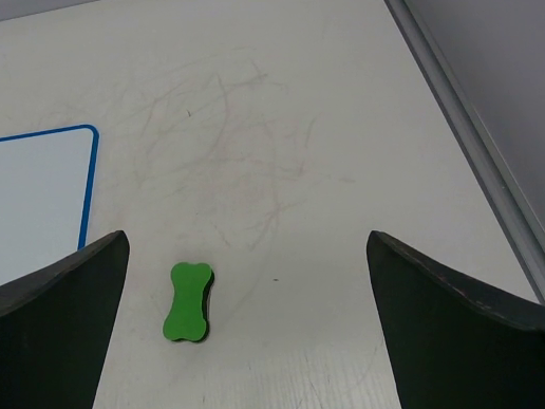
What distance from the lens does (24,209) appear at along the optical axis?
17.88 inches

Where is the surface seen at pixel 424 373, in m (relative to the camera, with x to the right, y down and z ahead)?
(0.037, 0.042, 0.104)

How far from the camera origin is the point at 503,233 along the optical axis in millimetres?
401

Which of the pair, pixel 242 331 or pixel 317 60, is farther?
pixel 317 60

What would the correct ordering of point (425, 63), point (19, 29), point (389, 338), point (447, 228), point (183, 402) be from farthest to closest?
point (19, 29), point (425, 63), point (447, 228), point (183, 402), point (389, 338)

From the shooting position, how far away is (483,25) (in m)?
0.445

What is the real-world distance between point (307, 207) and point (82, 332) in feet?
1.085

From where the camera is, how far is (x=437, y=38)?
53.2 centimetres

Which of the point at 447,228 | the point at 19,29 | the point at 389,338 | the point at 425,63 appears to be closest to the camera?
the point at 389,338

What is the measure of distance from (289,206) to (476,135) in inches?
8.96

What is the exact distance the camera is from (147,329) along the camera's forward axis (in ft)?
1.239

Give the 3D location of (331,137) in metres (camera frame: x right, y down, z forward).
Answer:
(0.065, -0.076, 0.467)

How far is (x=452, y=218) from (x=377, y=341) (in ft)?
0.471

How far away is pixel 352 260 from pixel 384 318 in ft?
0.880

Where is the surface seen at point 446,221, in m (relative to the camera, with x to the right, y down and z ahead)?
(0.168, 0.016, 0.408)

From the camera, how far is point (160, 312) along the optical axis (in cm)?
38.5

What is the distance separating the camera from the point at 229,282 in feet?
1.292

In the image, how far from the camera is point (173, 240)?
420mm

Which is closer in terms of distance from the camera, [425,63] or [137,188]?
[137,188]

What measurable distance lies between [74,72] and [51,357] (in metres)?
0.574

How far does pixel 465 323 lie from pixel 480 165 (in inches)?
16.15

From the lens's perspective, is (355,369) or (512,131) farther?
(512,131)

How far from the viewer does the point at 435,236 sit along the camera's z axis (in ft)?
1.314
